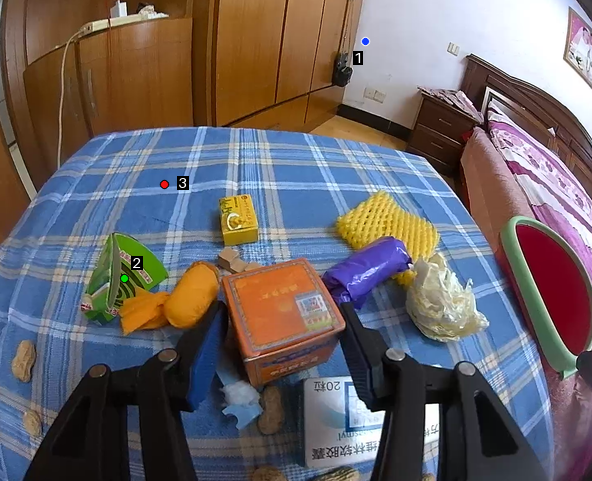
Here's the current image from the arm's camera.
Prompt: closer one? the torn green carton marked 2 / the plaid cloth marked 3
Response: The torn green carton.

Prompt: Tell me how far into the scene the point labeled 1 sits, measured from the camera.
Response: 150.2 cm.

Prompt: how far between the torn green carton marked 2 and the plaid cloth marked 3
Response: 13.8 cm.

